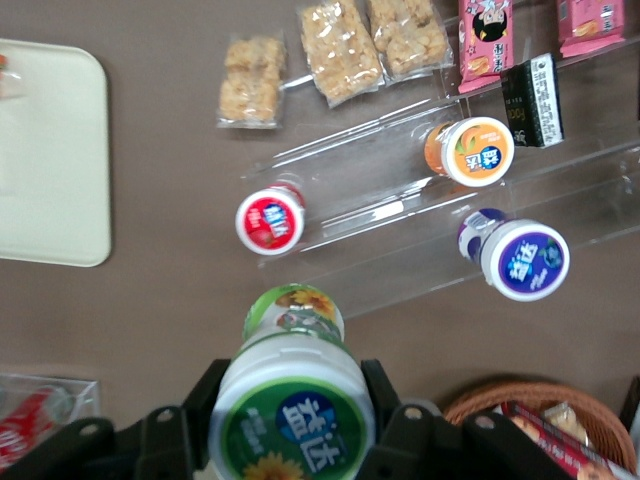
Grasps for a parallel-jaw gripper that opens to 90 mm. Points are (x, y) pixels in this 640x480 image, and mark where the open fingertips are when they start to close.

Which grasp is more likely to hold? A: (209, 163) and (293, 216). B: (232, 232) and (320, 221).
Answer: B

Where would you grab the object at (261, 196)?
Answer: [[240, 190], [307, 242]]

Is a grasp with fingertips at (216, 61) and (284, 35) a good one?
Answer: No

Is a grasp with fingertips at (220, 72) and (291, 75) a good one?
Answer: Yes

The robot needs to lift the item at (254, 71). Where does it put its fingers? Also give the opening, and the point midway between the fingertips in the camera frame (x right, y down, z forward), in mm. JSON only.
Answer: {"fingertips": [[217, 77], [292, 87]], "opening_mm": 86, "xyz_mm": [-79, -179, 435]}

